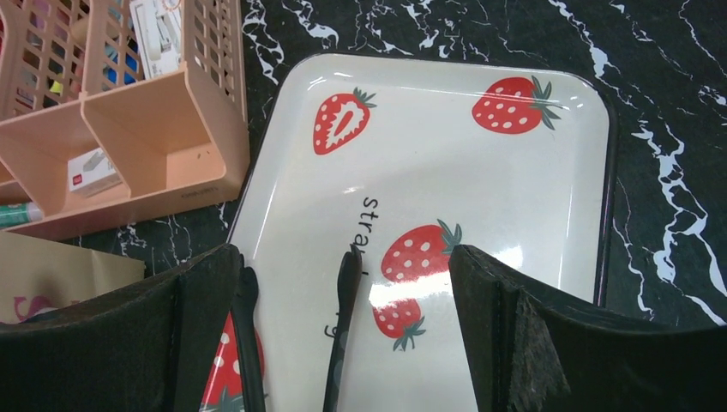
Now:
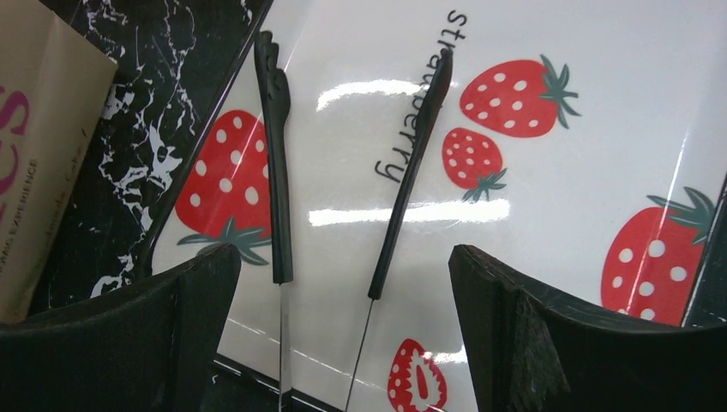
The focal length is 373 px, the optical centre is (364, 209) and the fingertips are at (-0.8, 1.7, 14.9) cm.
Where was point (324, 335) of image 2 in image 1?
out of view
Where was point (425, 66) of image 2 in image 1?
[352, 243]
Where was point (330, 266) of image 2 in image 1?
out of view
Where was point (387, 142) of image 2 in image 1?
[331, 309]
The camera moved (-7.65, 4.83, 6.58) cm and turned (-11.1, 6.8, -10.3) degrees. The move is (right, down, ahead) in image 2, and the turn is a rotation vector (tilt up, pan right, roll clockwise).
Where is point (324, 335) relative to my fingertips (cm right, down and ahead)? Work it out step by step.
Match in image 1: out of view, so can't triangulate
Depth ≈ 19.4 cm
Right of the camera = (x - centre x) · depth / focal length = (324 - 364) · 19.4 / 373 = -2.1 cm
Down from the camera = (y - centre y) · depth / focal length = (335 - 209) · 19.4 / 373 = 6.6 cm
From the fingertips = (right, down, depth) - fingertips = (-2.1, 6.6, 19.4) - (-0.8, 1.7, 14.9) = (-1.3, 4.9, 4.5) cm
Between the fingers? no
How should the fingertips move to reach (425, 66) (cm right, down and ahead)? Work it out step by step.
Match in image 1: (352, 243)
Lens distortion: small
Corrected for the turn = (352, 243) rotated by (11.1, -6.8, 10.3) degrees = (308, 164)
Disparity in x = 308 - 425 = -117 px
Pixels from centre = 308 - 364 = -56 px
Depth = (focal length · move right - pixels from centre · move ahead) / disparity = (373 · (-7.65) - (-56) · 6.58) / (-117) = (-2853.45 - (-368.48)) / (-117) = -2484.97 / (-117) = 21.2 cm
Right of the camera = (x - centre x) · depth / focal length = (425 - 364) · 21.2 / 373 = 3.5 cm
Down from the camera = (y - centre y) · depth / focal length = (66 - 209) · 21.2 / 373 = -8.1 cm
From the fingertips = (right, down, depth) - fingertips = (3.5, -8.1, 21.2) - (-0.8, 1.7, 14.9) = (4.3, -9.8, 6.3) cm
Between the fingers? no
